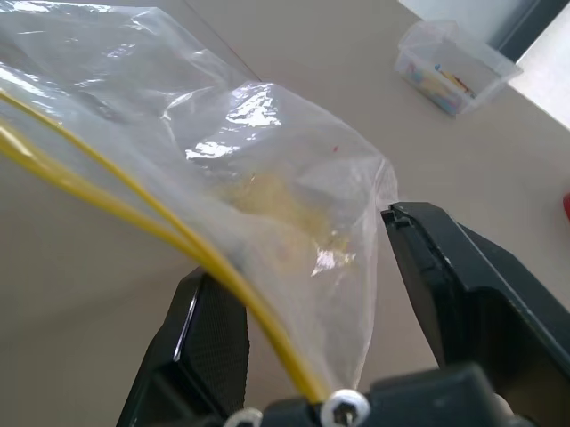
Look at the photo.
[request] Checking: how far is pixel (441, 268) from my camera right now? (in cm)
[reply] 6.4cm
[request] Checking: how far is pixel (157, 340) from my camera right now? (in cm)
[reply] 6.6cm
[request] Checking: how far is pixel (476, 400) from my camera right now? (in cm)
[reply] 5.1cm
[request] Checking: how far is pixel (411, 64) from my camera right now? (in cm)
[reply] 41.3cm
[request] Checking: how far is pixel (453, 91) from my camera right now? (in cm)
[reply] 39.4cm
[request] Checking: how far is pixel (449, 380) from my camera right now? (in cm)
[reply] 5.5cm
